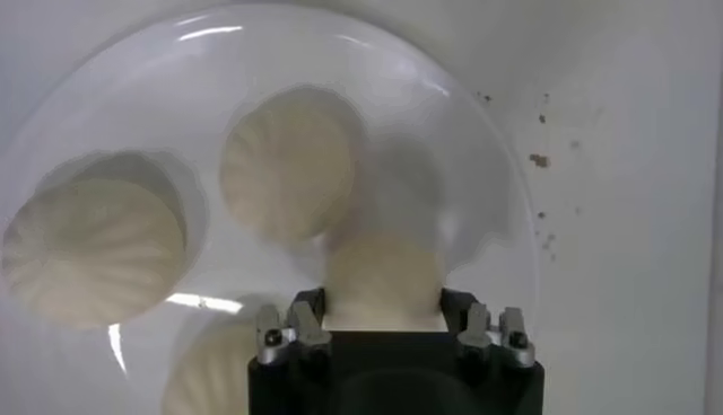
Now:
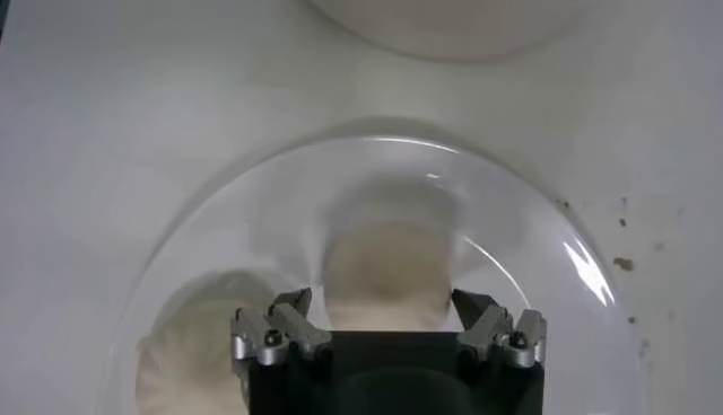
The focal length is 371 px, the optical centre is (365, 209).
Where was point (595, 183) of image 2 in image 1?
[519, 77]
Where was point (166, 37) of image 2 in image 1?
out of view
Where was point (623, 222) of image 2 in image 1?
[542, 119]
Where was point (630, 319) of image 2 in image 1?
[540, 214]
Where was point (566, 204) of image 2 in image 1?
[487, 98]
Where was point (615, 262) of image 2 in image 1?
[530, 158]
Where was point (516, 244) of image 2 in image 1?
[431, 134]
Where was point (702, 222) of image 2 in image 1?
[617, 122]
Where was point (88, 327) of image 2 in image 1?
out of view
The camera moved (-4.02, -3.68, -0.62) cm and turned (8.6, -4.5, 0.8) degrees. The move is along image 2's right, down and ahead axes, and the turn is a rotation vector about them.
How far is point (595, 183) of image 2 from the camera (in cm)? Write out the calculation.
Same point in image 1: (519, 77)
Lens distortion: small
Corrected for the turn = (519, 77) rotated by (-8.6, 4.5, -0.8) degrees = (546, 131)
Disparity in y = 131 - 183 = -52 px
Pixels from centre = 131 - 209 = -78 px
Depth = (focal length * move down - pixels from centre * move ahead) / disparity = (371 * (-3.68) - (-78) * (-0.62)) / (-52) = (-1365.28 - 48.36) / (-52) = -1413.64 / (-52) = 27.2 cm
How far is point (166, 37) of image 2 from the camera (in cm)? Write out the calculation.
Same point in image 1: out of view, so can't triangulate
Estimated depth ≈ 26.3 cm
